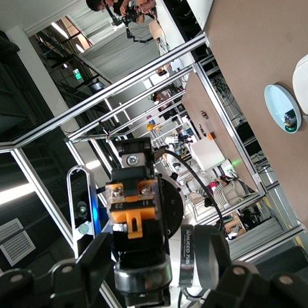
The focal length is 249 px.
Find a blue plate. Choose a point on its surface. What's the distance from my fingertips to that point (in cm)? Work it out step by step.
Where the fingertips would meet: pixel (160, 245), depth ≈ 16.4 cm
Blue plate: pixel (283, 103), depth ≈ 81.0 cm
Ahead = object depth - fingertip depth = 81.0 - 16.4 = 64.6 cm
Right of the fingertips ≈ 35.7 cm
Down from the fingertips ≈ -23.1 cm
Total distance = √(ahead² + right² + down²) = √(64.6² + 35.7² + (-23.1)²) = 77.3 cm
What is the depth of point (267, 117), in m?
1.034
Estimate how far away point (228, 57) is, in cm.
110.4
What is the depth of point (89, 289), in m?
0.119
